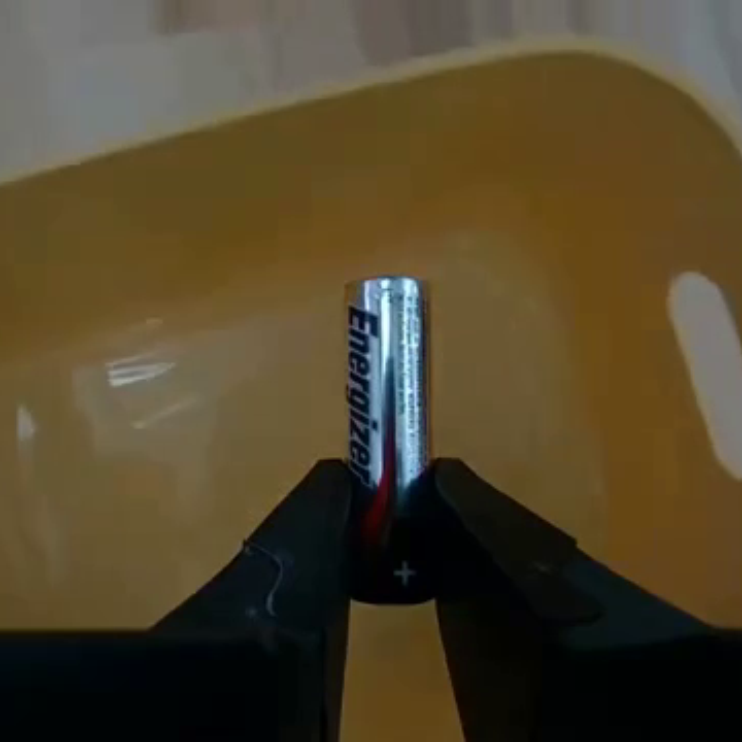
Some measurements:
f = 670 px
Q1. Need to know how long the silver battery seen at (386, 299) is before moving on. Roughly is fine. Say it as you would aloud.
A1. Four centimetres

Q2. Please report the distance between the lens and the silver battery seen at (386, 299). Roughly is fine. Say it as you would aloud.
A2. Ten centimetres

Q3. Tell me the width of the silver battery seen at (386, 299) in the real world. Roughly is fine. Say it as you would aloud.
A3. One centimetre

